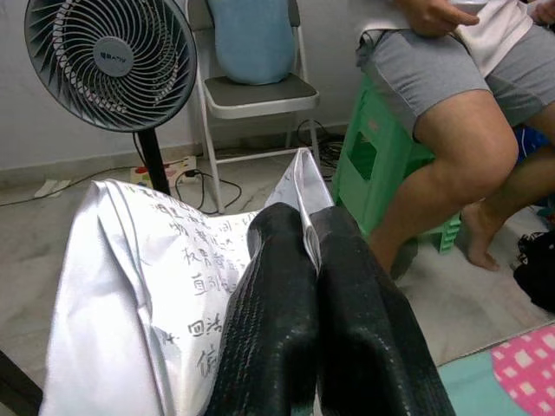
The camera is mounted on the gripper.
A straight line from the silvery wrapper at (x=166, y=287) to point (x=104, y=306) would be 1.4 centimetres long.
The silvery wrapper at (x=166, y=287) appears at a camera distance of 8.8 centimetres.
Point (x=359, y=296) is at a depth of 6.1 centimetres.
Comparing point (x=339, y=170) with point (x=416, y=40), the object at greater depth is point (x=339, y=170).
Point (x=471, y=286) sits 104.5 centimetres from the camera.
